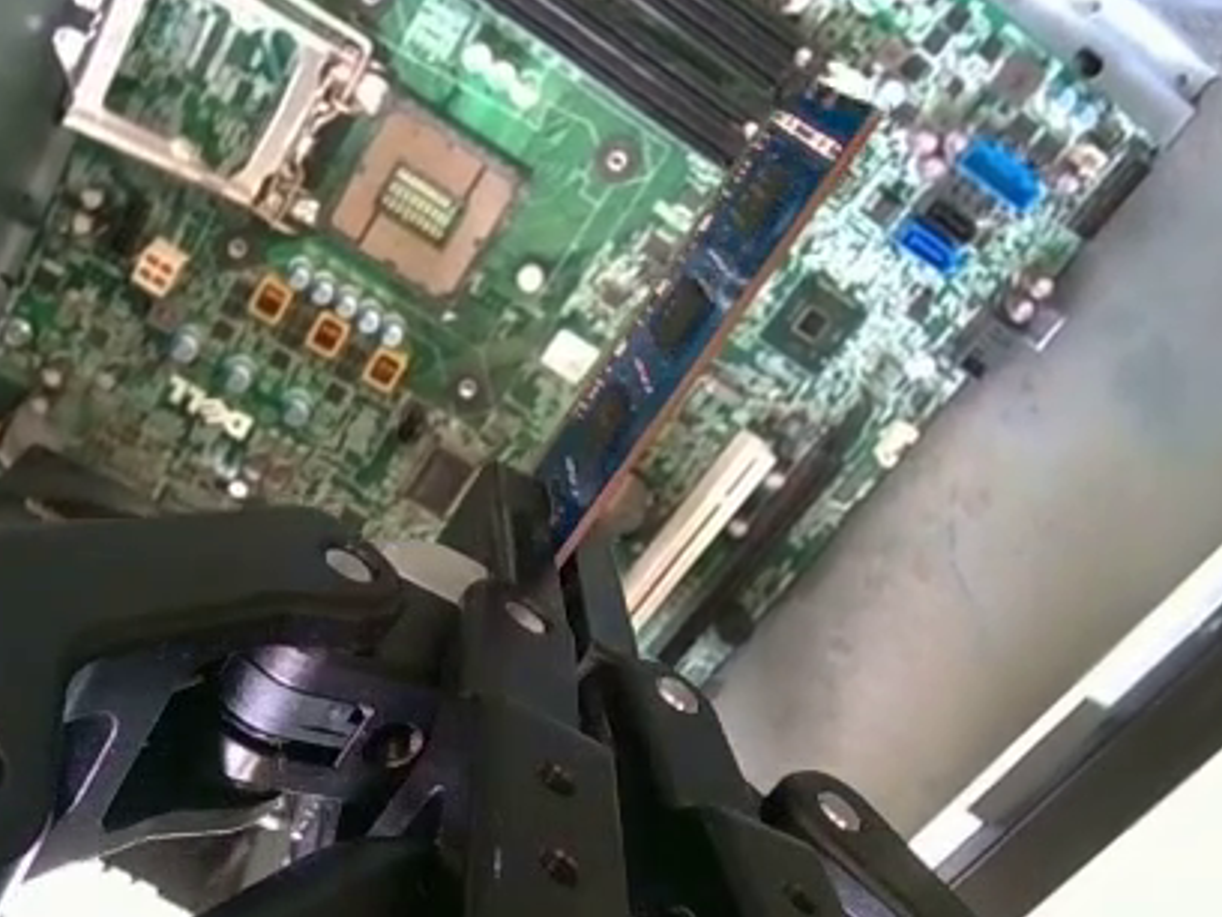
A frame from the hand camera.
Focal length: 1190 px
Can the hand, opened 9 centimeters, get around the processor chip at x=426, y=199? yes
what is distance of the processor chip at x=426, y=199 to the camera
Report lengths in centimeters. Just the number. 31.9
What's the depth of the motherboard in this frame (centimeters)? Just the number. 30.9
